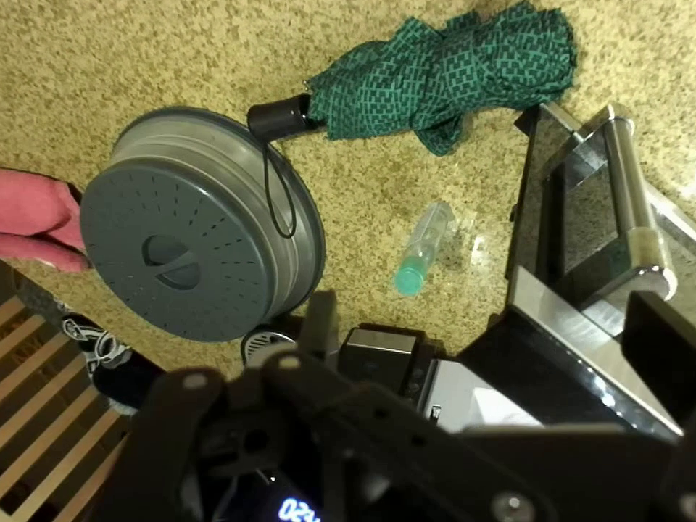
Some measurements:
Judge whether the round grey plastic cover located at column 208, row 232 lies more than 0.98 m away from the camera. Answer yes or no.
no

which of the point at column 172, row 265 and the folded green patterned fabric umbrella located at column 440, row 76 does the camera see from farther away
the point at column 172, row 265

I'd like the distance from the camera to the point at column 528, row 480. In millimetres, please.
82 mm

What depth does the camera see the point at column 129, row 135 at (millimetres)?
555 mm

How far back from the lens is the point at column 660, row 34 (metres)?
0.365 m

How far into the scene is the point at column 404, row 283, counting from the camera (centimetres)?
41.8 cm

